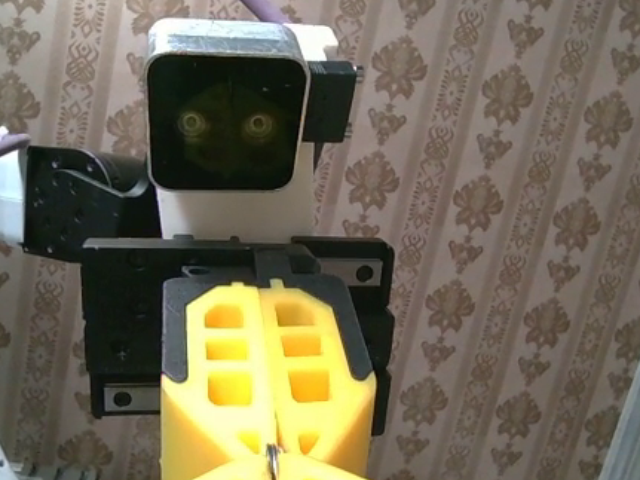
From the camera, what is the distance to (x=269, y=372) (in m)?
0.13

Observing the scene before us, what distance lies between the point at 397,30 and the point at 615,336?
50.9 centimetres

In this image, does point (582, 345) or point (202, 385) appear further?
point (582, 345)

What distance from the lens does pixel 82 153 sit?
276 millimetres

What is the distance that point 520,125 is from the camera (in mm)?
742

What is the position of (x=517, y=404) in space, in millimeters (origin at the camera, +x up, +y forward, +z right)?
(-227, 813, 270)

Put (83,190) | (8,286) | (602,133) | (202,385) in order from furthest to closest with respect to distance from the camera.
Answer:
(602,133) > (8,286) > (83,190) > (202,385)

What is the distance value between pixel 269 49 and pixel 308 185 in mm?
51

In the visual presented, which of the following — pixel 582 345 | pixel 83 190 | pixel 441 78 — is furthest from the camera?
pixel 582 345

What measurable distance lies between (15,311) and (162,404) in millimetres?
610

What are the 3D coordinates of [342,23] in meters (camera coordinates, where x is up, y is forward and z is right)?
(0.246, 0.673, 0.024)

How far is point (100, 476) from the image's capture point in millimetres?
698

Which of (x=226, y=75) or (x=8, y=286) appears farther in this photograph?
(x=8, y=286)

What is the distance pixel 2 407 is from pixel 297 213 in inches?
25.00

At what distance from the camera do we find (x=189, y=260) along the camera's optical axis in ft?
0.57

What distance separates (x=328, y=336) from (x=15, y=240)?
8.77 inches

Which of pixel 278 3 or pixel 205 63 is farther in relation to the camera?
pixel 278 3

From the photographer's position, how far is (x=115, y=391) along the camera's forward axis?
0.18 metres

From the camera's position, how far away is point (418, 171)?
0.72 m

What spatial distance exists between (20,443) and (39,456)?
2.9 cm

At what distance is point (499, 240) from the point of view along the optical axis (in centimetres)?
76.3

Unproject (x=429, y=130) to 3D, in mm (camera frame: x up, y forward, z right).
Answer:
(131, 717, 130)

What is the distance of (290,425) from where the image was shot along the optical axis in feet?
0.40
